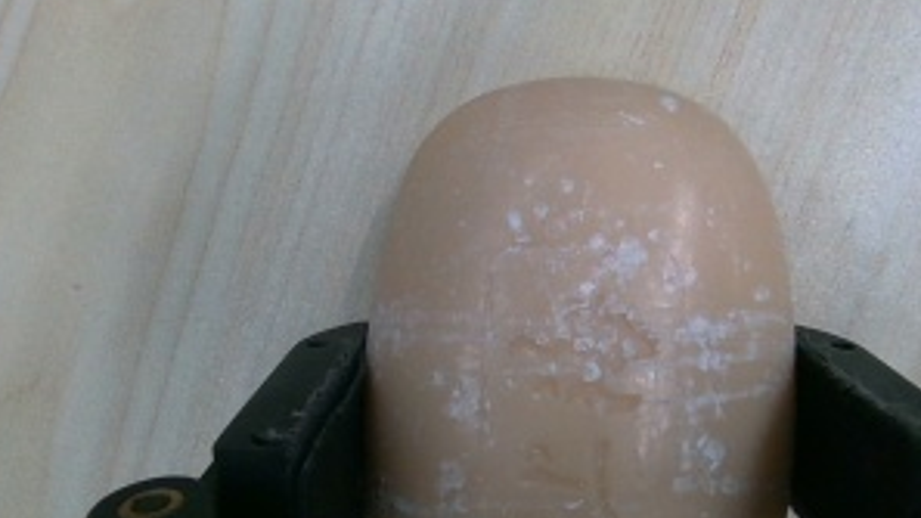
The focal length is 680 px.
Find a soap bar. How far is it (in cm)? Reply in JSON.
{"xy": [581, 324], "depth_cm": 7.3}
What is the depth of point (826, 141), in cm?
10.7
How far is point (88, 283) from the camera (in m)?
0.11
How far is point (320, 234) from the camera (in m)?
0.11
